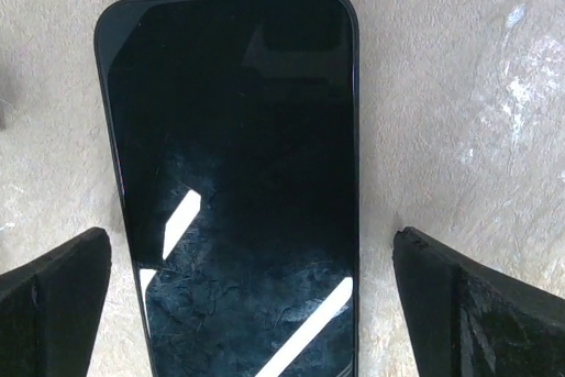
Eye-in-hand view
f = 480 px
Prompt: Gripper pointing at the black phone at <226, 63> with under 2.2 centimeters of offset from its axis?
Response: no

Prompt: Report the distance the black phone at <226, 63> lies ahead of the fingertips along the gripper's heading. (Unit: centimetres)
Response: 2.8 centimeters from the fingertips.

